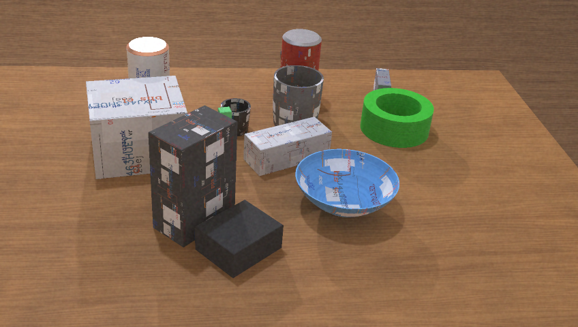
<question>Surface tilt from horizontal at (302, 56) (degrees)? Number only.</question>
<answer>90</answer>
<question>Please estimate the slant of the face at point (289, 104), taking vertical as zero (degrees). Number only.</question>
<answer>2</answer>
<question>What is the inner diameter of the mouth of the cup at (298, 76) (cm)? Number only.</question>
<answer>7.4</answer>
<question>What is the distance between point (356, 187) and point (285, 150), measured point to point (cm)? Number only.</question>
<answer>11.7</answer>
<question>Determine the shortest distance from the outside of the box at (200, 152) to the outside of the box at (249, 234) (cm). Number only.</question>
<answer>1.3</answer>
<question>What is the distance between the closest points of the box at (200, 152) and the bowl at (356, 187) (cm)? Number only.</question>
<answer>8.4</answer>
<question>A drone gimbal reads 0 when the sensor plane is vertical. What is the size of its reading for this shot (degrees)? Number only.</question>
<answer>34</answer>
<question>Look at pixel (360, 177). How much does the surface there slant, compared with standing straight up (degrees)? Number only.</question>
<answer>47</answer>
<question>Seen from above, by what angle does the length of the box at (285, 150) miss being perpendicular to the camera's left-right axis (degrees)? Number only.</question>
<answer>56</answer>
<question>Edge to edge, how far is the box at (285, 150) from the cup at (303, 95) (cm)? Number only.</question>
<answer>2.2</answer>
